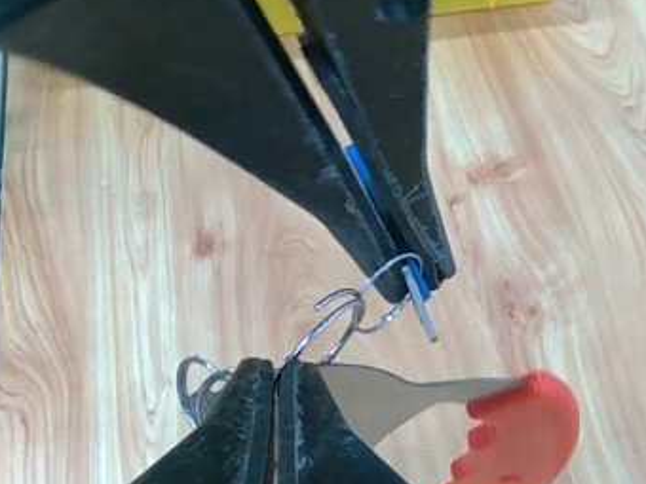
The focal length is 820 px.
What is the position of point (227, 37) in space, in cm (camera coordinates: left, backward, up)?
(1.1, -9.2, 2.3)

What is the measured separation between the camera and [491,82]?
51.6 cm

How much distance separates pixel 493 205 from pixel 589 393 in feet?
0.39

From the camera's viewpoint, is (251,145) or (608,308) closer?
(251,145)

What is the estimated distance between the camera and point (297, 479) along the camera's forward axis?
0.292 ft

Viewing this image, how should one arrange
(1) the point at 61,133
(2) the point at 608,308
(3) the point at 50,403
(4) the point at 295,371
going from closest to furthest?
(4) the point at 295,371 → (3) the point at 50,403 → (2) the point at 608,308 → (1) the point at 61,133

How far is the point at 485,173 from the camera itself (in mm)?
477

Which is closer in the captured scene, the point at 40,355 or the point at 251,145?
the point at 251,145

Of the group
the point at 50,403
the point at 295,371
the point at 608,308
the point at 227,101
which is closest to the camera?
the point at 227,101

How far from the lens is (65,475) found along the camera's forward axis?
1.229 feet

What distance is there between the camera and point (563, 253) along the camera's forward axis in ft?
1.47

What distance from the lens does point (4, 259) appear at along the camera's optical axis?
442 mm

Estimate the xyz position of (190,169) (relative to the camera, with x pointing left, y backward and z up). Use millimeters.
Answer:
(78, -477, 42)

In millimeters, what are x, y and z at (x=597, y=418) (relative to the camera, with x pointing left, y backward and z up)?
(-131, -394, -85)

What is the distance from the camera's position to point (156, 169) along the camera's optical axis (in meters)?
0.48

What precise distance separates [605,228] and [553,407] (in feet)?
1.01

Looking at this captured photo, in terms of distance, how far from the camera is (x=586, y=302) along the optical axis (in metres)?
0.43

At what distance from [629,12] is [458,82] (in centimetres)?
13.2

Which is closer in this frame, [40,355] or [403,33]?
[403,33]

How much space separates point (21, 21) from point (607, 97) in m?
0.49

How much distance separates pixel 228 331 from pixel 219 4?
34.2 centimetres

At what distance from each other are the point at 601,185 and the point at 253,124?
0.40 meters

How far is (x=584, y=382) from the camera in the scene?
1.325ft
